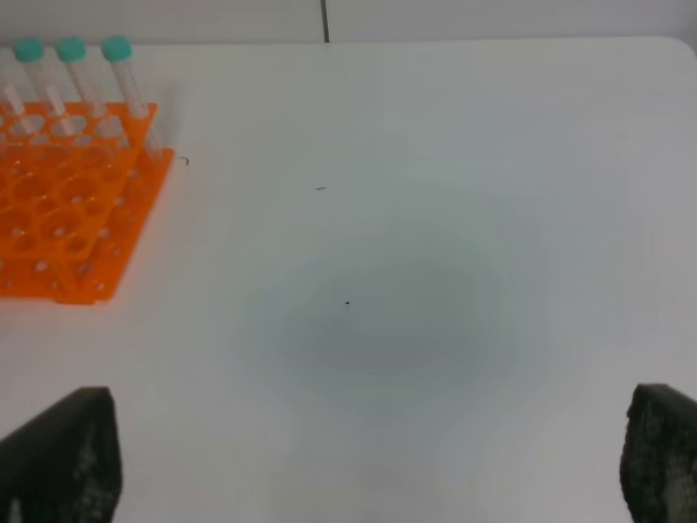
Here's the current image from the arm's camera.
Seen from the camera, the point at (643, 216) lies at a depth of 52.4cm.
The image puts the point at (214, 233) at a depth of 53.3cm.
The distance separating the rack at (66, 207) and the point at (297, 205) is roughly 17.7cm.
